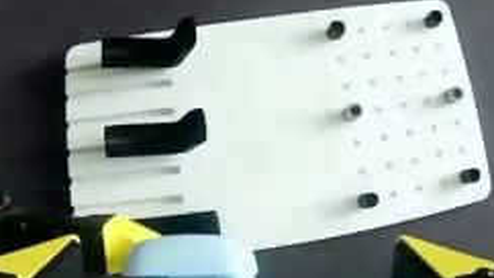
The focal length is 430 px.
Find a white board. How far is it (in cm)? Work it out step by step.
Location: (282, 168)
Edge pixels: (259, 18), (288, 243)
Size in the image = sqrt((288 - 259)**2 + (243 - 18)**2) = 227 px
Actual size ~ 15.8 cm
Distance from the camera = focal length * actual size / size in the image = 430 * 15.8 / 227 = 29.9 cm
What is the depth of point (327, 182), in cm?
28.1
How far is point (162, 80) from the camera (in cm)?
29.8
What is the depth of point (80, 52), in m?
0.303
